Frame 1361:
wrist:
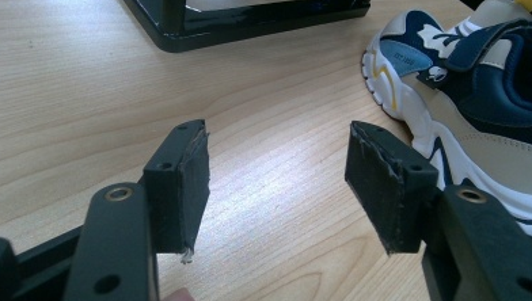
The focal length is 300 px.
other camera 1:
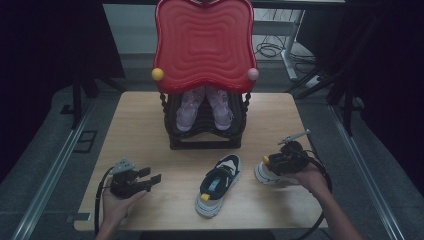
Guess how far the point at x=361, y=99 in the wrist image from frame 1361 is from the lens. 25.6 centimeters
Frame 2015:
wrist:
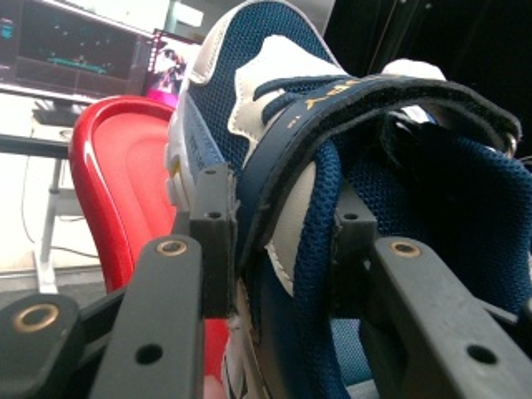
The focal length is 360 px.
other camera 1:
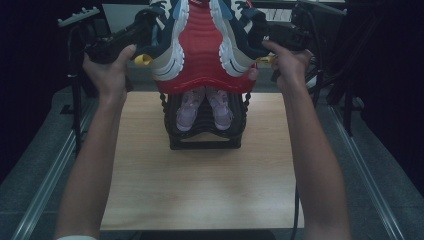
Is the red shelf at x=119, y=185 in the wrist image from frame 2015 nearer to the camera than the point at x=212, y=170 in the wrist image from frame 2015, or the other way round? the point at x=212, y=170 in the wrist image from frame 2015
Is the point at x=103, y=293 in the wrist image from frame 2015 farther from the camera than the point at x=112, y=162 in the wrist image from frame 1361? yes
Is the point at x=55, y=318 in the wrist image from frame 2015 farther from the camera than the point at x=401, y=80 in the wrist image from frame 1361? no
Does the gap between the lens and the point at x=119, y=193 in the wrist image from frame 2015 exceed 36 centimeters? no
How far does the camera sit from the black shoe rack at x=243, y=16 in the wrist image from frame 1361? 25.2 centimeters
